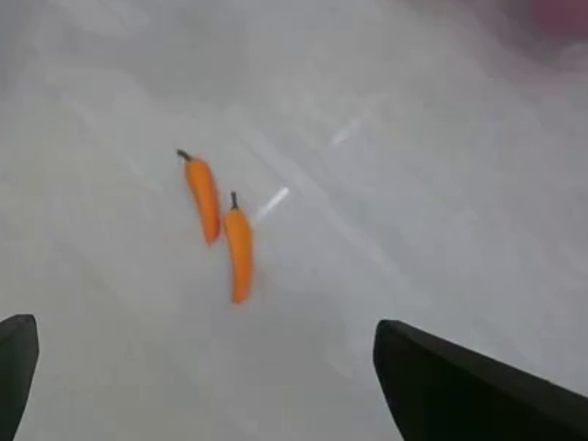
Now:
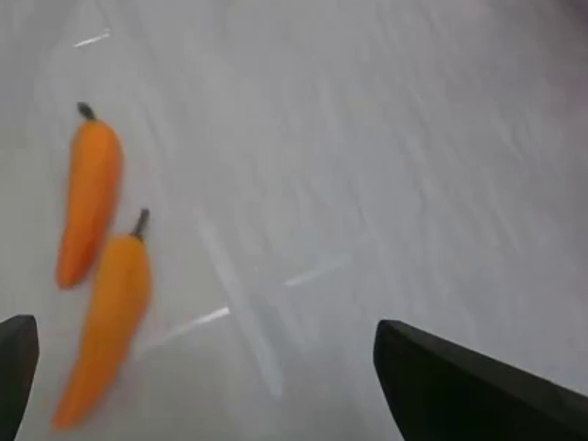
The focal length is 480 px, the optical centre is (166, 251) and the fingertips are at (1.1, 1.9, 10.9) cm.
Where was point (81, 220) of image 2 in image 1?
[208, 211]
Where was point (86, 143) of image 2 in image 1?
[194, 173]
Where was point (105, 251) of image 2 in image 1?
[225, 221]
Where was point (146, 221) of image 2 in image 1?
[236, 198]
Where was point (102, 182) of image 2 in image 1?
[208, 189]
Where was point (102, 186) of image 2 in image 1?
[209, 191]
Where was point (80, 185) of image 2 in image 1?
[199, 193]
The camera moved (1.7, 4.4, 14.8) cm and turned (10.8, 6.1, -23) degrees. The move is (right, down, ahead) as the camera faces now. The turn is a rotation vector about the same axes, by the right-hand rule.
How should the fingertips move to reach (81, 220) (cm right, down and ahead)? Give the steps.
Same point in image 1: (208, 211)
Lens distortion: small
With the camera's turn undone = (208, 211) rotated by (-10.8, -6.1, 23) degrees = (152, 309)
Parallax in y = 309 - 220 = 89 px
Pixels from centre = 309 - 251 = 58 px
Depth = (focal length × move down - pixels from centre × move ahead) / parallax = (480 × 4.4 - 58 × 14.8) / 89 = (2112 - 858.4) / 89 = 1253.6 / 89 = 14.1 cm
Right of the camera = (x - centre x) × depth / focal length = (81 - 166) × 14.1 / 480 = -2.5 cm
Down from the camera = (y - centre y) × depth / focal length = (220 - 251) × 14.1 / 480 = -0.9 cm
Offset = (right, down, depth) - fingertips = (-2.5, -0.9, 14.1) - (1.1, 1.9, 10.9) = (-3.6, -2.8, 3.2) cm
Would the fingertips close on that exact spot? no
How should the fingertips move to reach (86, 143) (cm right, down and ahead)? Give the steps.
Same point in image 1: (194, 173)
Lens distortion: small
With the camera's turn undone = (194, 173) rotated by (-10.8, -6.1, 23) degrees = (154, 269)
Parallax in y = 269 - 143 = 126 px
Pixels from centre = 269 - 251 = 18 px
Depth = (focal length × move down - pixels from centre × move ahead) / parallax = (480 × 4.4 - 18 × 14.8) / 126 = (2112 - 266.4) / 126 = 1845.6 / 126 = 14.6 cm
Right of the camera = (x - centre x) × depth / focal length = (86 - 166) × 14.6 / 480 = -2.4 cm
Down from the camera = (y - centre y) × depth / focal length = (143 - 251) × 14.6 / 480 = -3.3 cm
Offset = (right, down, depth) - fingertips = (-2.4, -3.3, 14.6) - (1.1, 1.9, 10.9) = (-3.5, -5.2, 3.7) cm
Would the fingertips close on that exact spot? no
